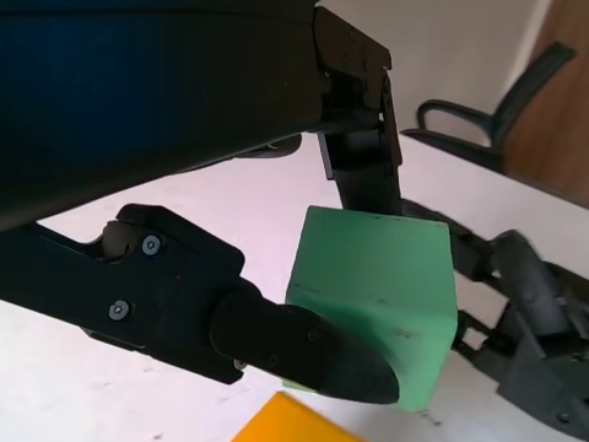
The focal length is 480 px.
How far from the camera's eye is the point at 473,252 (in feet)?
0.848

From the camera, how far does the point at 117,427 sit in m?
0.291

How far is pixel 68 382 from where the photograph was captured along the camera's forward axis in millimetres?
316

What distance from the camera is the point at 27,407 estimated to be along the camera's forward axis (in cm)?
29.5

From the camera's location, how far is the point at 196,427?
11.73 inches

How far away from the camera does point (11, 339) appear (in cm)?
34.2

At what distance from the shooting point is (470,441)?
1.039ft

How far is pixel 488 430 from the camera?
327 mm

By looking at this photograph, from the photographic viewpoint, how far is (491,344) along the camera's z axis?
27.4 cm
